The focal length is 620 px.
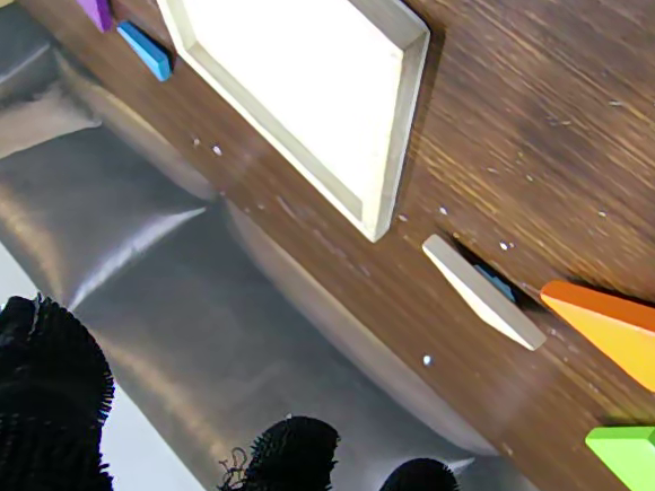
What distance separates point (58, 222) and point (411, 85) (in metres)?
0.60

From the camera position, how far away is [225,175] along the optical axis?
0.60 metres

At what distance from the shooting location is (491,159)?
0.671 ft

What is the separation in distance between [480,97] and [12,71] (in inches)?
31.48

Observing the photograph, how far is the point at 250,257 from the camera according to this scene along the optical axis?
2.157 ft

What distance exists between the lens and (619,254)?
0.18m

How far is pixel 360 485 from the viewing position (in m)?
0.53

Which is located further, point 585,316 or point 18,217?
point 18,217

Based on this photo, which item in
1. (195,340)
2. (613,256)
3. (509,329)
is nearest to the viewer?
(613,256)

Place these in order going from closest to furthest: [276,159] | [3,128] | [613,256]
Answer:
[613,256], [276,159], [3,128]

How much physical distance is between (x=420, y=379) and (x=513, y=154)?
1.215 ft

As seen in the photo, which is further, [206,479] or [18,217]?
[18,217]

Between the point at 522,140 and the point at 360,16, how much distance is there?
0.194ft

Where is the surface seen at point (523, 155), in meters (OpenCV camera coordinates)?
(0.059, -0.026, 0.189)

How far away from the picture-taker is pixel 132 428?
1.908ft

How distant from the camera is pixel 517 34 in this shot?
0.16m

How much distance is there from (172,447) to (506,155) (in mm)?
479

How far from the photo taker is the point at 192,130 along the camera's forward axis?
1.848 ft

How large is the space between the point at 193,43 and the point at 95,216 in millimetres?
402

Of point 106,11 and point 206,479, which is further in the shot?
point 206,479

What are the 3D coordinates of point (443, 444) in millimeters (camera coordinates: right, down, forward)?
(103, 176, 527)

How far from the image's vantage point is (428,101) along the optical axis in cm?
21.1

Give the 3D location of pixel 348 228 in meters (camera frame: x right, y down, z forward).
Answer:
(0.013, -0.009, 0.391)
